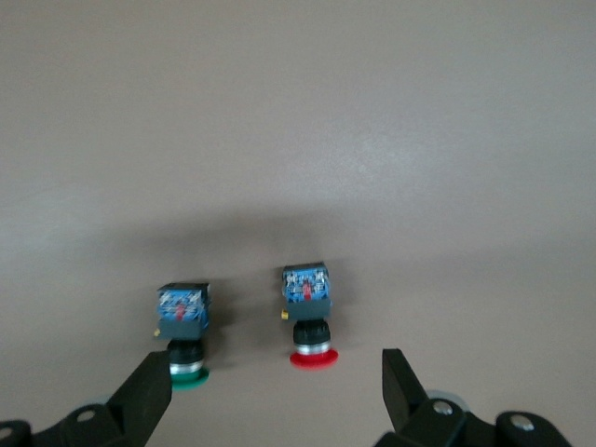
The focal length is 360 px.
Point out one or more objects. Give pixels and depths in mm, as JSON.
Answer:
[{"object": "green button", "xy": [184, 344], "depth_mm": 288}, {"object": "red button", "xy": [310, 326], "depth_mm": 283}]

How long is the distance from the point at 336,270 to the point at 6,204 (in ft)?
0.937

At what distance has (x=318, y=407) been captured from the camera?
31.3 cm

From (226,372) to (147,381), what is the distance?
19.9 cm

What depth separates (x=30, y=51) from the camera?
0.967ft

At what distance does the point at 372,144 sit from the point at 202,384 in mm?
251

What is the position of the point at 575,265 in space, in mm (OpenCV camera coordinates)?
(233, 35, 301)

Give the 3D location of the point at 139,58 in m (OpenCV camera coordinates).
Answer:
(-0.132, -0.137, 0.294)

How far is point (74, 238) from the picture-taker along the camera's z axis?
30.5 centimetres

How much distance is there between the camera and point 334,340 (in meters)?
0.309

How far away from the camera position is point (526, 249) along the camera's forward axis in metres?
0.300

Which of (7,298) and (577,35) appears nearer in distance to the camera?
(577,35)

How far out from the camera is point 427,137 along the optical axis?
0.295 metres

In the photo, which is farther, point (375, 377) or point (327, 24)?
point (375, 377)

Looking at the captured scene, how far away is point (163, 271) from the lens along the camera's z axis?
306 mm

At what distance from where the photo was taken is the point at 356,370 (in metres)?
0.310
